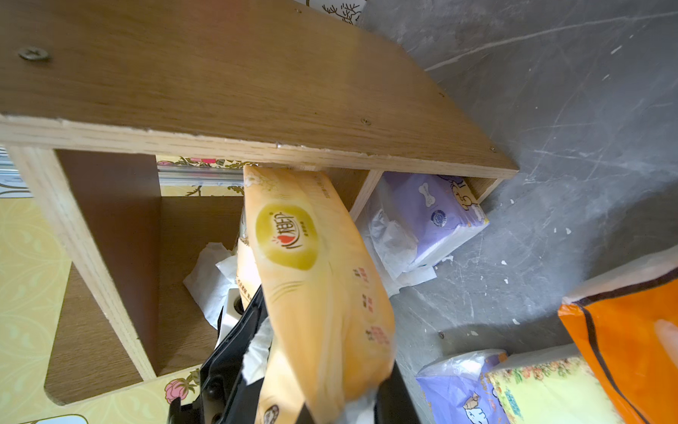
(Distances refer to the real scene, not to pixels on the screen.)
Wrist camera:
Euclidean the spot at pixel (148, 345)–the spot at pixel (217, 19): 10.9 inches
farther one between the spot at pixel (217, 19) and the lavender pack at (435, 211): The lavender pack at (435, 211)
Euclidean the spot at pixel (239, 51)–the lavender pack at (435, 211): 7.7 inches
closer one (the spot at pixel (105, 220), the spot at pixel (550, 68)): The spot at pixel (105, 220)
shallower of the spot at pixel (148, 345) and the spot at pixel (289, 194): The spot at pixel (289, 194)
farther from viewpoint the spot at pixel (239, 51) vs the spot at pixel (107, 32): The spot at pixel (239, 51)
